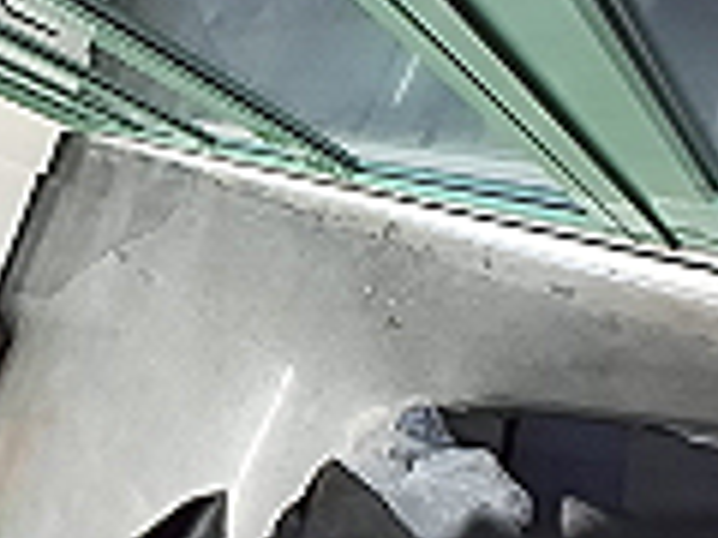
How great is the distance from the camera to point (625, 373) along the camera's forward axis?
1.096 metres

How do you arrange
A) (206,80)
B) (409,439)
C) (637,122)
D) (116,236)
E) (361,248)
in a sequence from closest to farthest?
(637,122) → (409,439) → (206,80) → (361,248) → (116,236)

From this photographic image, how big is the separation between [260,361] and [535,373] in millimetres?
967

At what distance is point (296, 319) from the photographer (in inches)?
70.34

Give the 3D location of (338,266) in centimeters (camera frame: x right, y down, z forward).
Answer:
(-6.9, -1.0, 172.8)

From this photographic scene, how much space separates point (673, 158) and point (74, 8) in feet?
3.601

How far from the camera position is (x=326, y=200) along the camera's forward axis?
1856mm

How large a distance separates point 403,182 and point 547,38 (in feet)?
3.319

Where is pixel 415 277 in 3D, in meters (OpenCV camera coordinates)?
(0.155, 0.025, 1.503)

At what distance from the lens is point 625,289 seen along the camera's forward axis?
1.140 metres

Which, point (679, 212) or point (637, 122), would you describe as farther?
point (679, 212)

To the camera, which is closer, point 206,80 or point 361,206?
point 206,80

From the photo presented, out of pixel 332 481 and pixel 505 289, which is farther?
pixel 505 289

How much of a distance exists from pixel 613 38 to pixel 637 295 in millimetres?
709

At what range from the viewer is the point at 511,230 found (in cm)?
135.1

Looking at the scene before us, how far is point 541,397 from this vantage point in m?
1.186

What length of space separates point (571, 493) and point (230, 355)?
56.00 inches

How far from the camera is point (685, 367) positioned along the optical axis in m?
1.033

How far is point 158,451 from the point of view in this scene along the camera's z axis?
6.914ft

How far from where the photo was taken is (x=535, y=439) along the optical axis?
0.908m

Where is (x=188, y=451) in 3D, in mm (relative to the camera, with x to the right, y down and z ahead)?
(-631, 677, 1975)

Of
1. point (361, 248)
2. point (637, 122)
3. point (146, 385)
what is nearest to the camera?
point (637, 122)

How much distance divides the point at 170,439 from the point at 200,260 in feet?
2.435
